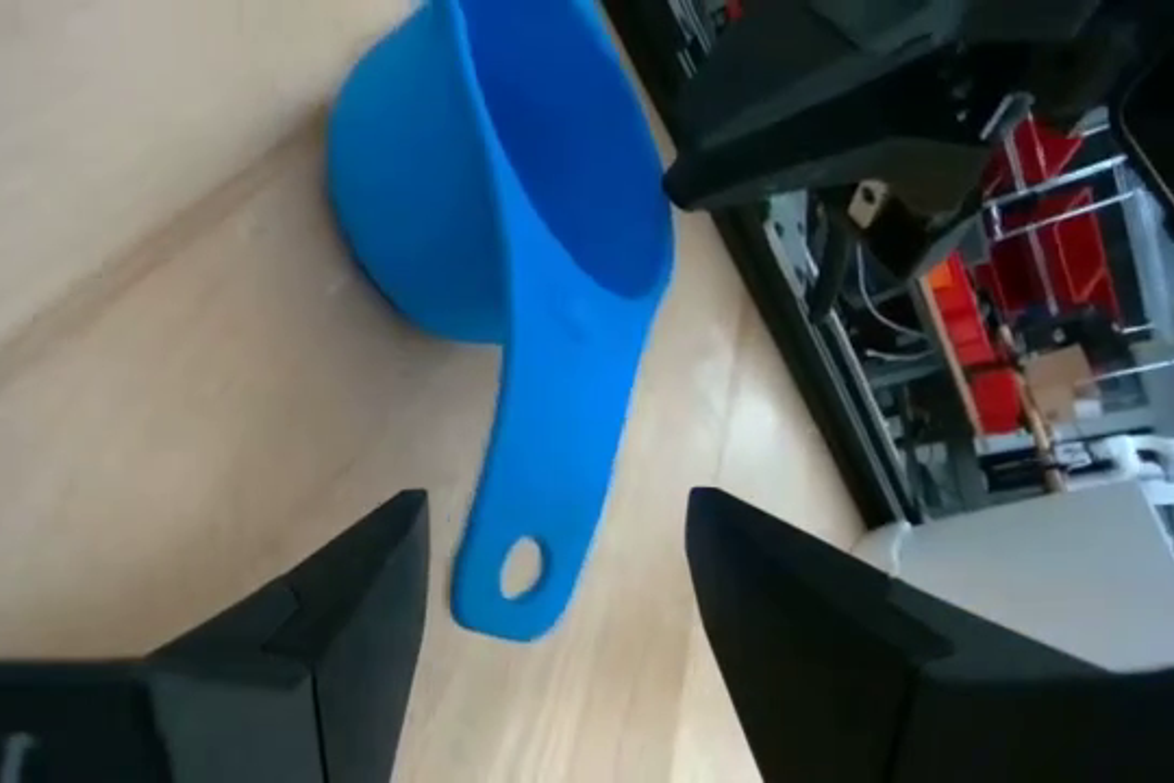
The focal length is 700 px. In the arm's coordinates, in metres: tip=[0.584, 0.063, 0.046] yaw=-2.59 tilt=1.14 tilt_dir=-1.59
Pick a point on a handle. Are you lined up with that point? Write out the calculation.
Handle: pixel (568, 351)
Going straight down, the gripper lands at: (555, 515)
Offset right in the picture ≈ -0.005 m
Offset up in the picture ≈ 0.025 m
Picture right, in the arm's axes = (cos(yaw), sin(yaw)) = (cos(-2.59), sin(-2.59)) = (-0.852, -0.524)
Picture up, in the arm's axes = (-sin(yaw), cos(yaw)) = (0.524, -0.852)
Move = offset right × picture right + offset up × picture up = -0.005 × (-0.852, -0.524) + 0.025 × (0.524, -0.852) = (0.017, -0.019) m
Goal = tip + move = (0.584, 0.063) + (0.017, -0.019) = (0.601, 0.044) m
Length of the move = √(0.017² + (-0.019)²) = 0.025 m
Lined up (within 0.02 m)? 0.025 ≥ 0.02, so no
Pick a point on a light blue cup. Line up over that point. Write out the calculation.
Light blue cup: pixel (501, 205)
Going straight down, the gripper lands at: (555, 515)
Offset right in the picture ≈ -0.024 m
Offset up in the picture ≈ 0.041 m
Picture right, in the arm's axes = (cos(yaw), sin(yaw)) = (cos(-2.59), sin(-2.59)) = (-0.852, -0.524)
Picture up, in the arm's axes = (-sin(yaw), cos(yaw)) = (0.524, -0.852)
Move = offset right × picture right + offset up × picture up = -0.024 × (-0.852, -0.524) + 0.041 × (0.524, -0.852) = (0.042, -0.022) m
Goal = tip + move = (0.584, 0.063) + (0.042, -0.022) = (0.626, 0.041) m
Length of the move = √(0.042² + (-0.022)²) = 0.047 m
Lined up to begin with (within 0.02 m)? 0.047 ≥ 0.02, so no
